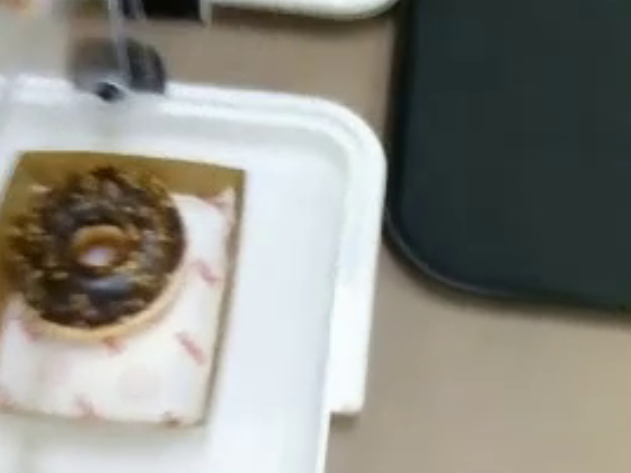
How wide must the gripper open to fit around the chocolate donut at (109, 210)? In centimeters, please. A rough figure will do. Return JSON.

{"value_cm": 9}

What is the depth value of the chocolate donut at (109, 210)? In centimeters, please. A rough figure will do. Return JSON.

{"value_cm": 42}

